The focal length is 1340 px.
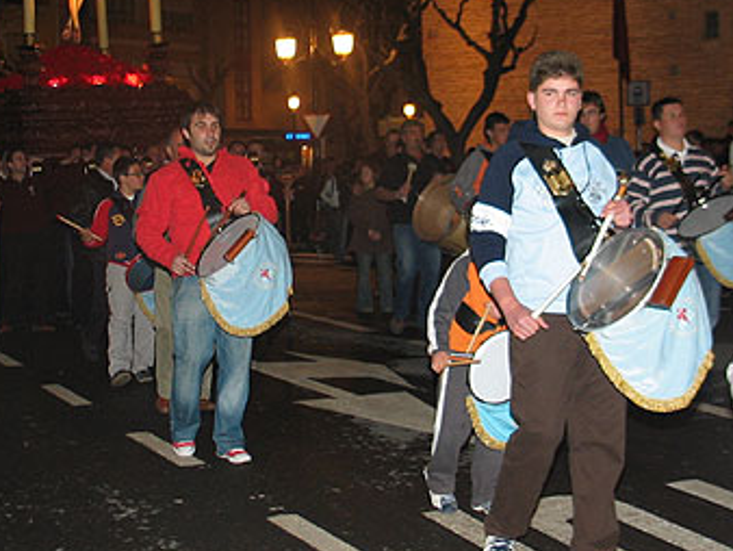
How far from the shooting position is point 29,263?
14.1 m

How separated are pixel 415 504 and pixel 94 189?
6341 mm

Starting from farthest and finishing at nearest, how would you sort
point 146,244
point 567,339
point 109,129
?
point 109,129 → point 146,244 → point 567,339

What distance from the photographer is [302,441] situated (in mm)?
8327

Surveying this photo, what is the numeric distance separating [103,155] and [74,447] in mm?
4797

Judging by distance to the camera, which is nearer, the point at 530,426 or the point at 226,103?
the point at 530,426

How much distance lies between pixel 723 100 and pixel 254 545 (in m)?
30.2

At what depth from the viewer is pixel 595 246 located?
5.16 metres

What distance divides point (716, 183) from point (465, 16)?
94.1 feet

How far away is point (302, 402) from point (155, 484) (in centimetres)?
246

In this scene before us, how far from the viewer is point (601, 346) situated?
5.29 metres

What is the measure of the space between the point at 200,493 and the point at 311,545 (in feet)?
3.76

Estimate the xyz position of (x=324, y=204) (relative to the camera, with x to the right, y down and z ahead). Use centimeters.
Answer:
(-71, -119, 2248)

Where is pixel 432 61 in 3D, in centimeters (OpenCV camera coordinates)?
(192, -618, 3852)

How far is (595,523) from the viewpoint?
5604mm

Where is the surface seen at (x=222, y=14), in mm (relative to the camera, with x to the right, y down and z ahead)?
(-6309, -11439, 57754)

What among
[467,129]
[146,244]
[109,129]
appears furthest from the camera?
[467,129]

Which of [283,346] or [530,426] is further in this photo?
[283,346]

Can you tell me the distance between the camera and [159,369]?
926 cm

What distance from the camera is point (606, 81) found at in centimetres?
3574

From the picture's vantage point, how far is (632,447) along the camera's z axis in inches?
317

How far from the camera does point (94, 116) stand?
1566 cm
